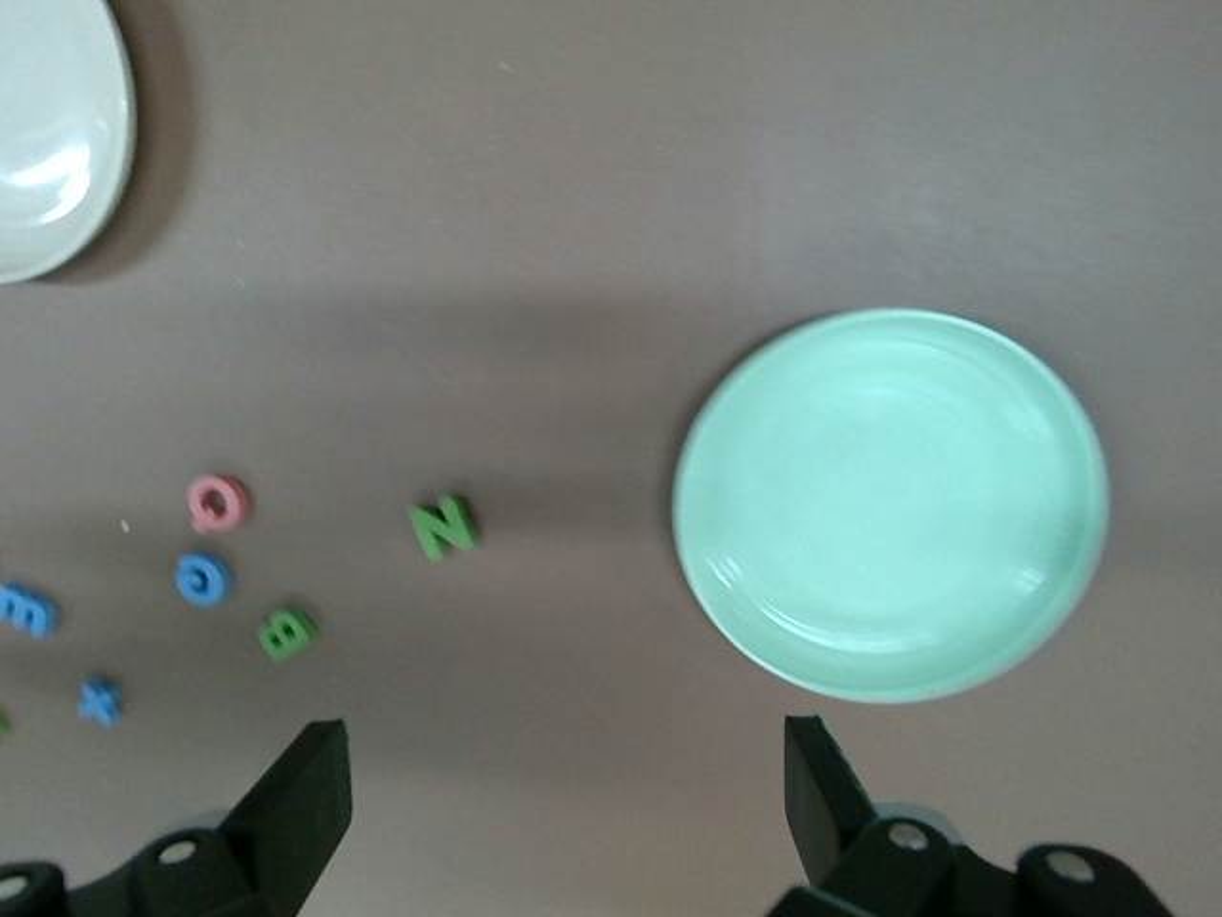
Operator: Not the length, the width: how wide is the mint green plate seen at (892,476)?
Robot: 20.0 cm
